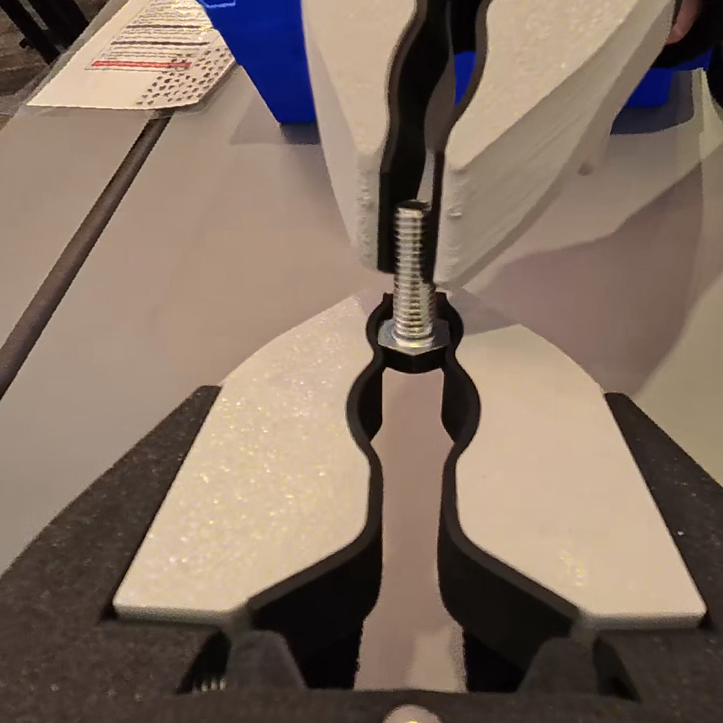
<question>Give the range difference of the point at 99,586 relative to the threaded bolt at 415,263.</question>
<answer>Roughly -0.032 metres</answer>
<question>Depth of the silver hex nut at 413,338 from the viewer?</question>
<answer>Roughly 0.110 metres</answer>
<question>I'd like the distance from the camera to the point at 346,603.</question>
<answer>Roughly 0.074 metres</answer>
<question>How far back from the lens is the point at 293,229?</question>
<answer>Roughly 0.368 metres</answer>
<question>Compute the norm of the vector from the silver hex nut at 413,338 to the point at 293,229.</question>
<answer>Roughly 0.274 metres</answer>
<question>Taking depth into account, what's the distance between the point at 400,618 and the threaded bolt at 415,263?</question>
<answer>Roughly 0.174 metres</answer>
